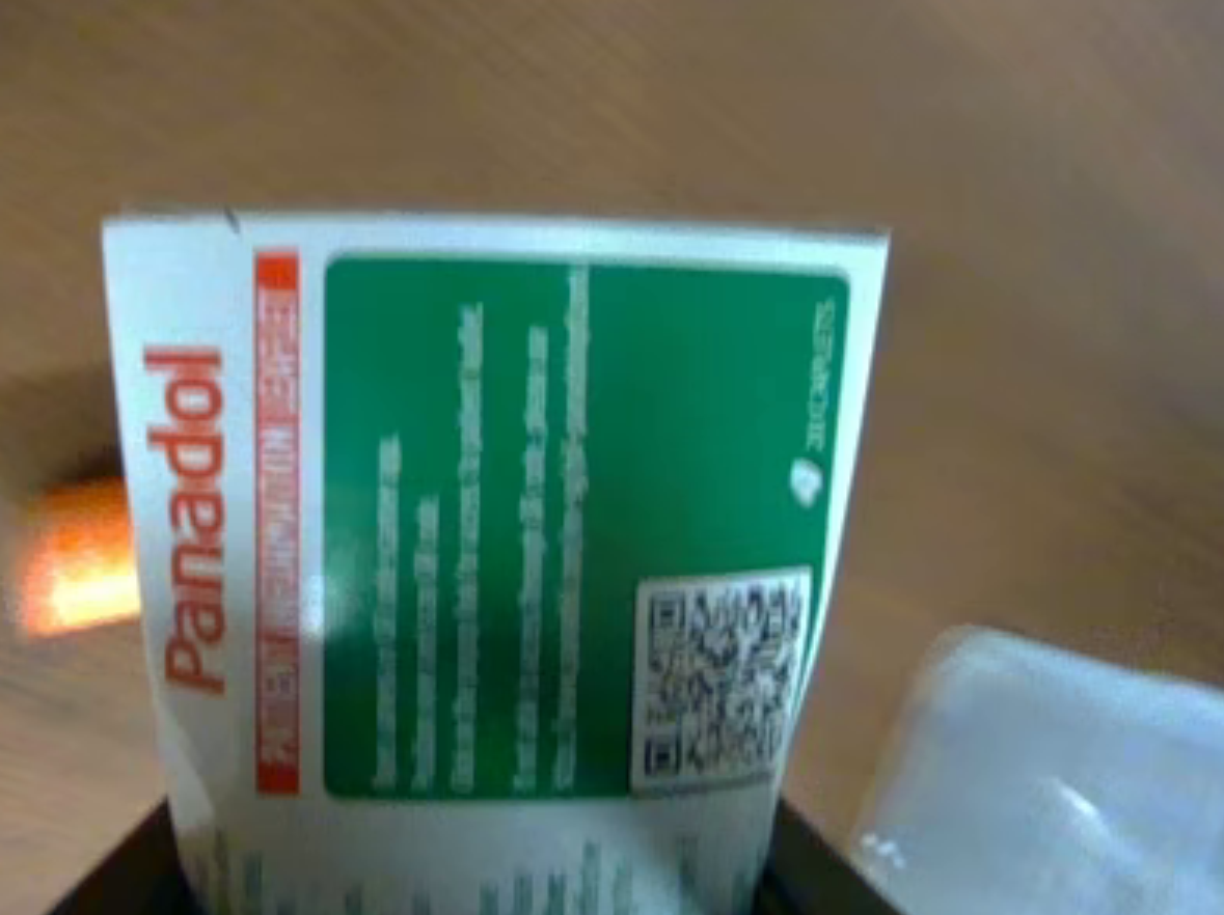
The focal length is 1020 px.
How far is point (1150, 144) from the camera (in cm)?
33.3
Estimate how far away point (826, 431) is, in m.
0.06
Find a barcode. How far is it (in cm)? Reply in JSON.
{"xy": [721, 624], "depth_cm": 6.5}
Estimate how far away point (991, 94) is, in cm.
30.3
